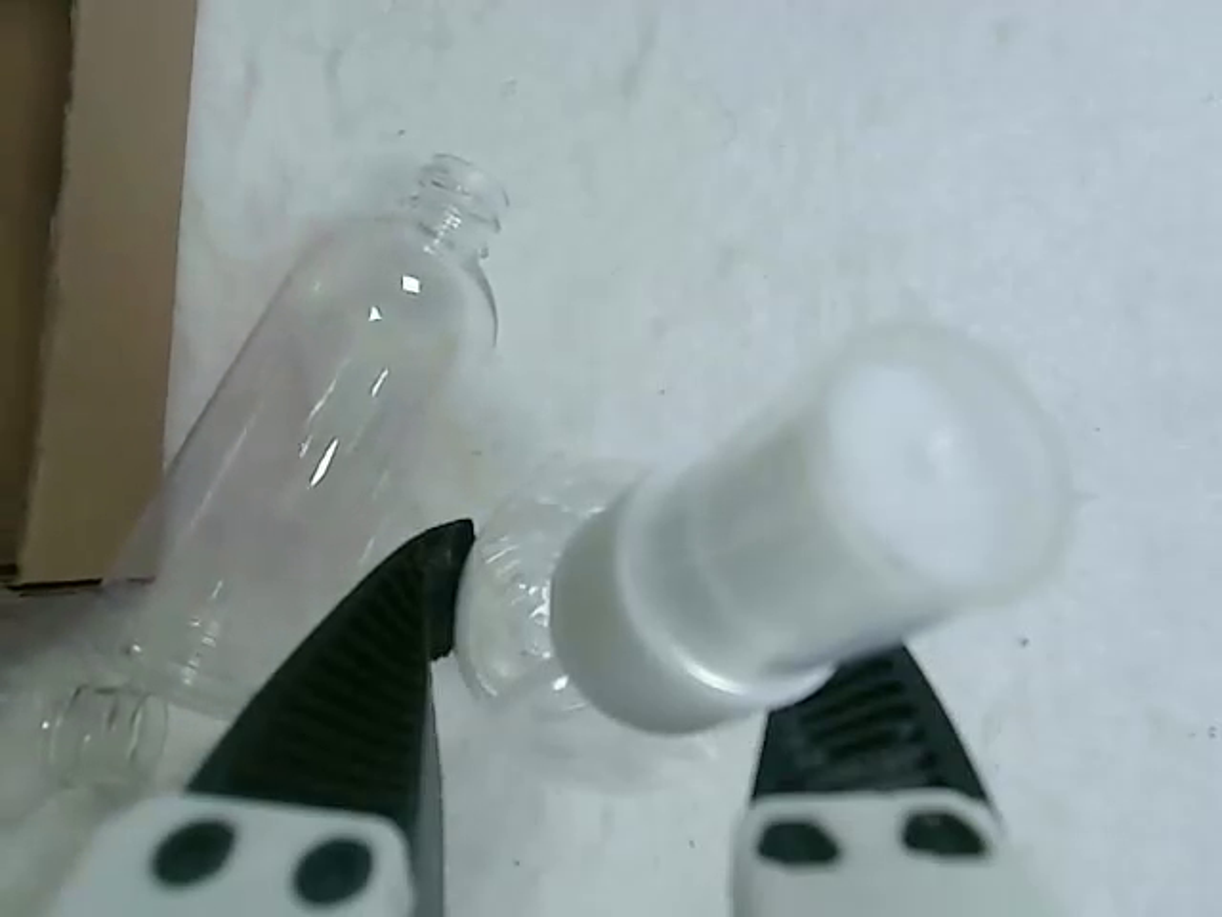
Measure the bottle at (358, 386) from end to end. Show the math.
True span ~ 13.6 cm
Opposite edges: (168, 698), (487, 178)
Span in the image = sqrt((487 - 168)**2 + (698 - 178)**2) = 610 px
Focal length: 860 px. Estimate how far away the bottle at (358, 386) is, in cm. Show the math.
Depth = focal length * true span / span in the image = 860 * 13.6 / 610 = 19.2 cm
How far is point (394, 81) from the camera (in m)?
0.21
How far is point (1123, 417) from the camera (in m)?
0.21
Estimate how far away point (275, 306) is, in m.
0.20
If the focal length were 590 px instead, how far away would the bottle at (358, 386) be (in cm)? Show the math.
Depth = focal length * true span / span in the image = 590 * 13.6 / 610 = 13.2 cm
